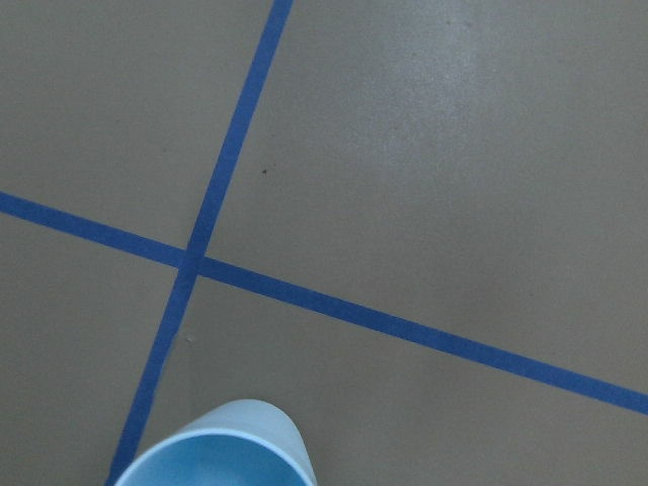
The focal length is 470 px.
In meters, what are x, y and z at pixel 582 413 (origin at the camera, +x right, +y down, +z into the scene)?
(0.135, 0.090, 0.242)

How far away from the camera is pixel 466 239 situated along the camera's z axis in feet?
0.813

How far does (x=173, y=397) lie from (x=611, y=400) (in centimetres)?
22.7

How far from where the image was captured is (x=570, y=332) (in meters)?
0.245

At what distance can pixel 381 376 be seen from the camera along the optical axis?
0.242 meters

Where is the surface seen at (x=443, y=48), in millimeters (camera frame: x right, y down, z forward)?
(65, -106, 255)

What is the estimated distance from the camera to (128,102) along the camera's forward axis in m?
0.249

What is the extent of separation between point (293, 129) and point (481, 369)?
0.161 m

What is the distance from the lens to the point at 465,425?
24.1 centimetres

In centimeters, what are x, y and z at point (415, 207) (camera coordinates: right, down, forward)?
(4.9, -1.8, 24.9)

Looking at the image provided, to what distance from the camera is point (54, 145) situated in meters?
0.246

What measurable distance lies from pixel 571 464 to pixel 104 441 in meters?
0.240

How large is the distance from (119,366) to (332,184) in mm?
144

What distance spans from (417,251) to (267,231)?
0.080 m

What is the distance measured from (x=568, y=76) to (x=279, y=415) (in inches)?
9.25

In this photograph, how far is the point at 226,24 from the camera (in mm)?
253

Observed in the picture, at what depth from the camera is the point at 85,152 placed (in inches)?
9.71

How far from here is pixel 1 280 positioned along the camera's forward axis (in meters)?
0.241
